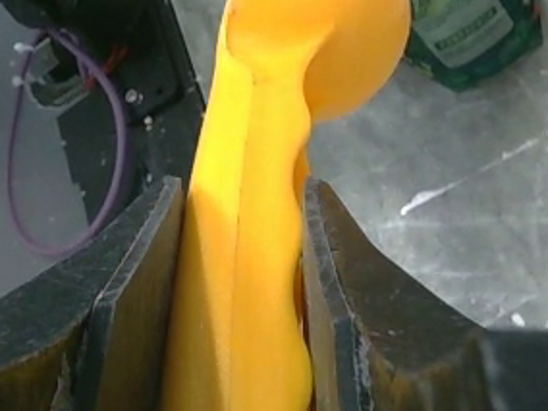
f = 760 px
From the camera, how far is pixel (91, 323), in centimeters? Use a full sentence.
Pixel (91, 323) is at a depth of 8.1 cm.
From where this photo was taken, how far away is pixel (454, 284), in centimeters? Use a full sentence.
The distance from the camera to pixel (454, 284) is 44.1 cm.
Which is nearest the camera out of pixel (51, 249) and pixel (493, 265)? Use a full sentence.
Of pixel (51, 249) and pixel (493, 265), the camera is closer to pixel (493, 265).
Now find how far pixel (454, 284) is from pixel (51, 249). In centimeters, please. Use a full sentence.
The 3D distance between pixel (51, 249) and pixel (454, 284) comes to 30.9 cm.
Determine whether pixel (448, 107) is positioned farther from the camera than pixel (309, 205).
Yes.
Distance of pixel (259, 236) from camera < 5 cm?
No.
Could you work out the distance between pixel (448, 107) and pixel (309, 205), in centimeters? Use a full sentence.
From pixel (448, 107) to pixel (309, 205) it is 35.7 cm.
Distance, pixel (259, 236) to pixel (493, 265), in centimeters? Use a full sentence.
The straight-line distance between pixel (259, 236) and pixel (493, 265) is 32.8 cm.
